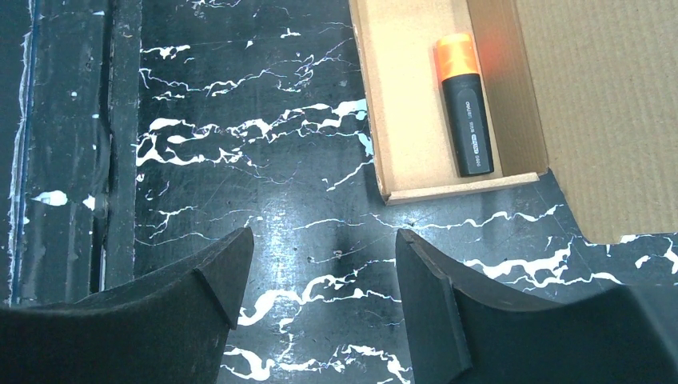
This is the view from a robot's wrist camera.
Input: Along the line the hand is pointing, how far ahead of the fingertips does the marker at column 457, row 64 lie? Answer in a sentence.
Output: Depth-wise, along the approach, the marker lies in front of the fingers by 15.1 centimetres.
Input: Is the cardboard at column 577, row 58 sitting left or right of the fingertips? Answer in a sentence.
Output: Compared with the jaws, the cardboard is off to the right.
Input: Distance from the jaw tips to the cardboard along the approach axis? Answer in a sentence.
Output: Along the gripper's pointing direction, the cardboard lies ahead of the fingertips by 9.2 centimetres.
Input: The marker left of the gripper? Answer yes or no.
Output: no
